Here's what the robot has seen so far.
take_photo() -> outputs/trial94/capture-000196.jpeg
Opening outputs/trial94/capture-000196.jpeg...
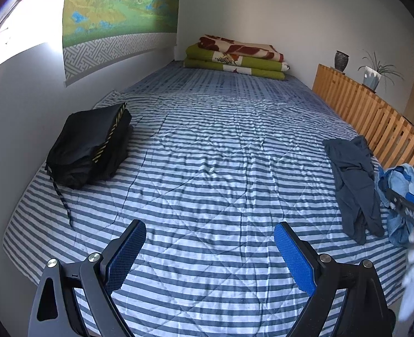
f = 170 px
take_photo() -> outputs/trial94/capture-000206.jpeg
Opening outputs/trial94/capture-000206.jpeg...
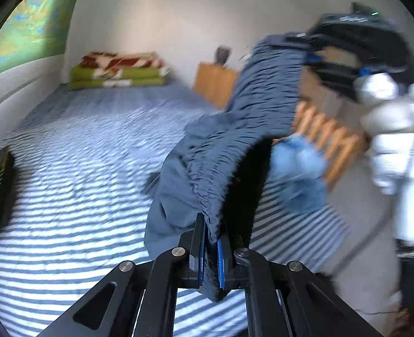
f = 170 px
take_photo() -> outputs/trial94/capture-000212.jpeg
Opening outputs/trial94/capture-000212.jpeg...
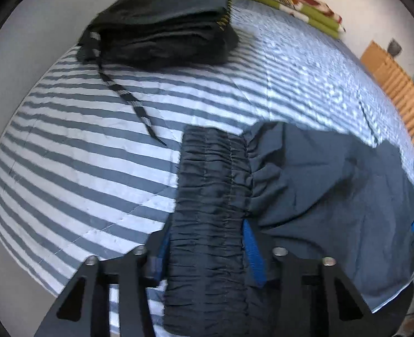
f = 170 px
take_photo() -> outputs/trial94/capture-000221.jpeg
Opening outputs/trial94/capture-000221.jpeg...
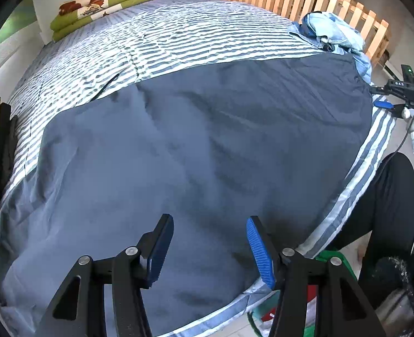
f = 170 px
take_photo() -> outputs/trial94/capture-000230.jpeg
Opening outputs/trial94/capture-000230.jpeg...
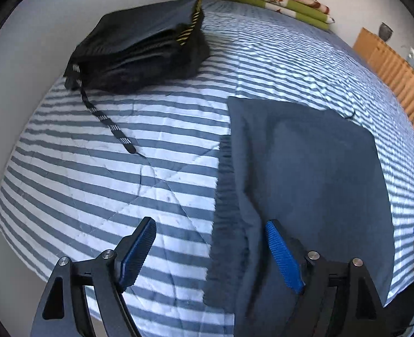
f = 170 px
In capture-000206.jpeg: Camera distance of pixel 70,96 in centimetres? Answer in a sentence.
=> It's about 81.6 centimetres away.
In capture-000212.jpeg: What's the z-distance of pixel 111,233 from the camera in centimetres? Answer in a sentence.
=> It's 15.6 centimetres away.
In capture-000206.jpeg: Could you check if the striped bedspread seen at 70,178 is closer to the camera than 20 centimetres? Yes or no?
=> no
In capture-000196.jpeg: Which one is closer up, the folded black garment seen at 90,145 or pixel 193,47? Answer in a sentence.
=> I'd say the folded black garment seen at 90,145.
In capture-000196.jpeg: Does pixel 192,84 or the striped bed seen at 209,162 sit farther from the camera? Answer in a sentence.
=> Pixel 192,84 is further.
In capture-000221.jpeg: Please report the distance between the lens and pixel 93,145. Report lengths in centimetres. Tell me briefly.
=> Close to 17.3 centimetres.
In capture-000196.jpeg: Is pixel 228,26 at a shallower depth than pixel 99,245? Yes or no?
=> no
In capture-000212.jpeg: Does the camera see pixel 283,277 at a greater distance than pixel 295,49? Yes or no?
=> no
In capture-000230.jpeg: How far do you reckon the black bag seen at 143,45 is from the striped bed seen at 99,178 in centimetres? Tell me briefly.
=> Looks like 20.7 centimetres.
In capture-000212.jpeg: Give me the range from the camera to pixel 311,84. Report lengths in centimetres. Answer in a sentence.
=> It's roughly 32.9 centimetres from the lens.
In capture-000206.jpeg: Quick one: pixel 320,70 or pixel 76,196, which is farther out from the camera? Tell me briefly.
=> Pixel 76,196, I'd say.
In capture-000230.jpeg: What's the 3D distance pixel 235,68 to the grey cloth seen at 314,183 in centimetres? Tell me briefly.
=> About 26.4 centimetres, straight-line.
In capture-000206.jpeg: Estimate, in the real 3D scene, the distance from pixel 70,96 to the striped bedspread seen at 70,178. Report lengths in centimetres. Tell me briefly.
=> Close to 89.9 centimetres.
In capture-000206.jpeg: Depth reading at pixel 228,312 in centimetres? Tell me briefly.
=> Close to 21.4 centimetres.
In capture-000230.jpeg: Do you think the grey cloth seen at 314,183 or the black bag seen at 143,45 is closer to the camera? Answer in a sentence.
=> Pretty sure it's the grey cloth.
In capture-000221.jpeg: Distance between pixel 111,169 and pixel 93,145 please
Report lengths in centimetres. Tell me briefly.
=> Roughly 5.0 centimetres.
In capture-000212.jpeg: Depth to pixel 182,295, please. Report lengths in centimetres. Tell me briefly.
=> Roughly 8.3 centimetres from the viewpoint.
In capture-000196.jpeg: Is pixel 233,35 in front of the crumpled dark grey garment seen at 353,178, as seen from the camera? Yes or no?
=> no
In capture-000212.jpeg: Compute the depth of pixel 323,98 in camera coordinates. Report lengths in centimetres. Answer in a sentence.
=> The depth is 31.5 centimetres.
